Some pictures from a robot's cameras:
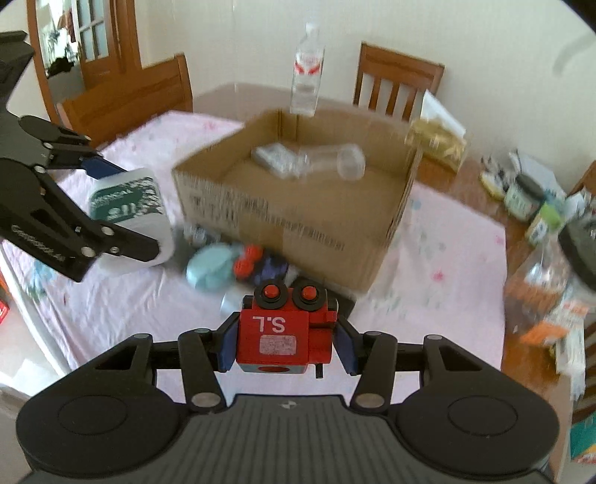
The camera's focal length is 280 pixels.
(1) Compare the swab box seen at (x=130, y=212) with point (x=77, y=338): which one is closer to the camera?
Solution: swab box seen at (x=130, y=212)
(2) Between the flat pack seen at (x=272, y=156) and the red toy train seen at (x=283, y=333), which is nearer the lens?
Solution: red toy train
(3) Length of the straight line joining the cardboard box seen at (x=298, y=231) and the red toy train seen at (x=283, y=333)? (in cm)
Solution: 14.6
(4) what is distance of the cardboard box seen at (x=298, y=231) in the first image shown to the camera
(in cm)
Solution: 25.7
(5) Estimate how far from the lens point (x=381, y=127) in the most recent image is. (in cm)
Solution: 57.1
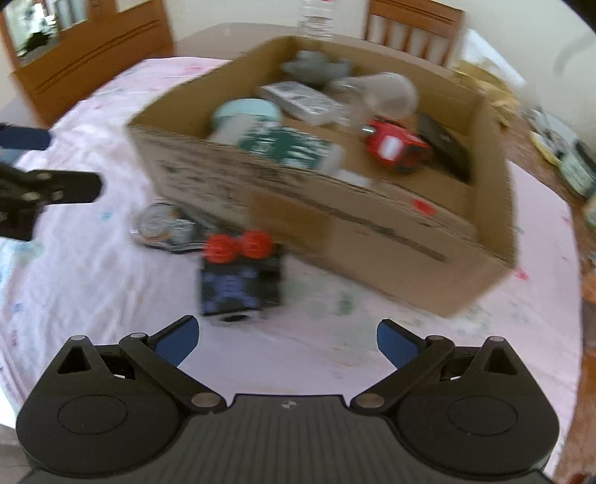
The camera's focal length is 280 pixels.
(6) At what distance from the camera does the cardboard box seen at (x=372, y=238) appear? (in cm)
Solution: 13.5
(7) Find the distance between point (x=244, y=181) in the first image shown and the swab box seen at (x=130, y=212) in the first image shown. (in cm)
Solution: 23.2
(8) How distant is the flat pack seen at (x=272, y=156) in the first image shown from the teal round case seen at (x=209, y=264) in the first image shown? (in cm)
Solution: 20.6
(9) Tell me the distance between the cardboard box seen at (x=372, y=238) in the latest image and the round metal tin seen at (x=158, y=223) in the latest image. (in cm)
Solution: 15.2
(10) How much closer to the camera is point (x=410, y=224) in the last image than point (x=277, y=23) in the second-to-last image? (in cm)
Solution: 92.6
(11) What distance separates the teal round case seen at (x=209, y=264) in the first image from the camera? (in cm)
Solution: 27.7
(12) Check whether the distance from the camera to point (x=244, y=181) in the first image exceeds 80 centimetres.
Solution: No
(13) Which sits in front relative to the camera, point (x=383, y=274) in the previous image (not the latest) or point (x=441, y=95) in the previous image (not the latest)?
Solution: point (x=383, y=274) in the previous image (not the latest)
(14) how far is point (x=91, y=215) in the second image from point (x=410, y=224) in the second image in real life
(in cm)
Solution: 25.5
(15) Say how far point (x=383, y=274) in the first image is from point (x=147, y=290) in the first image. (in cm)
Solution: 26.6
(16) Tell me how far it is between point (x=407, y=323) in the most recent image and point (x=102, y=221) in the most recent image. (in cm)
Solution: 25.7
